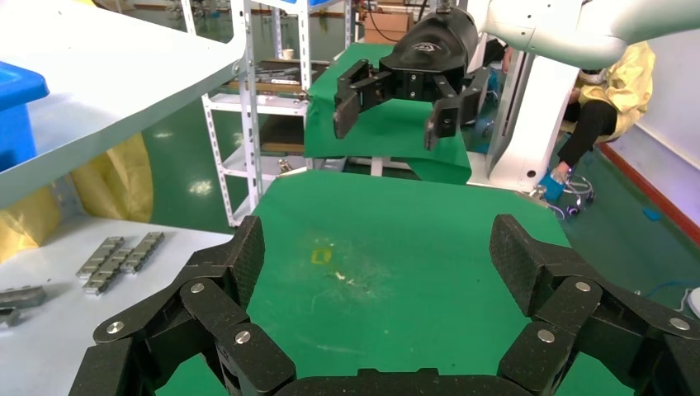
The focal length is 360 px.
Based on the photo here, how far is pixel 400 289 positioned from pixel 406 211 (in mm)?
215

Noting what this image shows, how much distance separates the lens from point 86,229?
2.439 ft

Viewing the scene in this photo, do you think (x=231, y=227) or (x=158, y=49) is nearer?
(x=158, y=49)

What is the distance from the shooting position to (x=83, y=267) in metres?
0.635

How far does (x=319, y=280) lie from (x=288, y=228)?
5.76 inches

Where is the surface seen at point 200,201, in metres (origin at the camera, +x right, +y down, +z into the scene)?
(-0.933, -0.005, 2.218)

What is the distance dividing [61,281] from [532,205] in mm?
948

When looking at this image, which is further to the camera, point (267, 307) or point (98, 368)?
point (267, 307)

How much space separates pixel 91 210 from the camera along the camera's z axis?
786 mm

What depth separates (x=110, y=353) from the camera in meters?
0.083

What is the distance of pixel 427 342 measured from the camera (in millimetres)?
496

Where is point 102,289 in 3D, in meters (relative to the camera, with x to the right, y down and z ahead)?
(-0.424, 0.150, 0.609)

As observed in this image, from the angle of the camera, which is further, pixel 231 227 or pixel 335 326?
pixel 231 227

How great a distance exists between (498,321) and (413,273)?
14.7cm

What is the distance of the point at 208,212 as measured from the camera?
214.5 centimetres

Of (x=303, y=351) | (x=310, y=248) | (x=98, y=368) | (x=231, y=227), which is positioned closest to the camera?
(x=98, y=368)

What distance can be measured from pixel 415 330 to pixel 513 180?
2.017 meters

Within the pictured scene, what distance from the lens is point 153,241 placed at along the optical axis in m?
0.725

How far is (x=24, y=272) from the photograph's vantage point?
633 mm

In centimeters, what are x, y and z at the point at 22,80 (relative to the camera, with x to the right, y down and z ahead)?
(-23.1, -8.6, 25.1)

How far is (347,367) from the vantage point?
1.497ft

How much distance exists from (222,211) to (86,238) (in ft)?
4.759

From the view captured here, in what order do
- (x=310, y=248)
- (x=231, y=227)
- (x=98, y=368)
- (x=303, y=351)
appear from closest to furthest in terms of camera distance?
1. (x=98, y=368)
2. (x=303, y=351)
3. (x=310, y=248)
4. (x=231, y=227)
